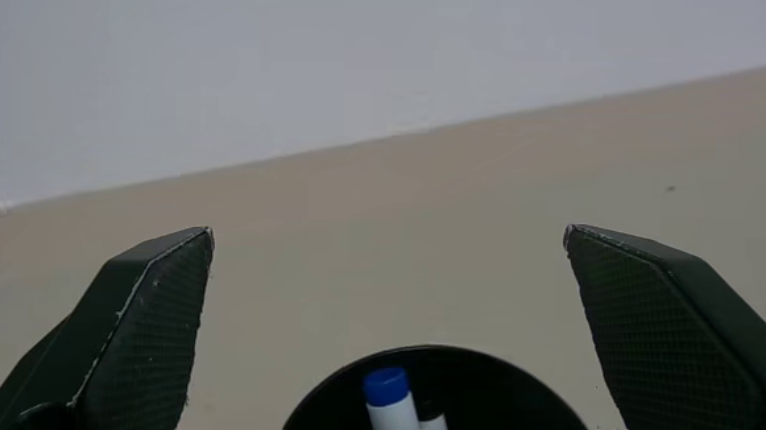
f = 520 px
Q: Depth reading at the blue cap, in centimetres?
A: 15.8 centimetres
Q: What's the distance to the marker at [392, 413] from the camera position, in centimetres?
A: 15.4 centimetres
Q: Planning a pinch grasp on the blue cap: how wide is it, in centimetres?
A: 1.4 centimetres
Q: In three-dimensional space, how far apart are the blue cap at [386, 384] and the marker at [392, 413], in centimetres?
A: 0.8 centimetres
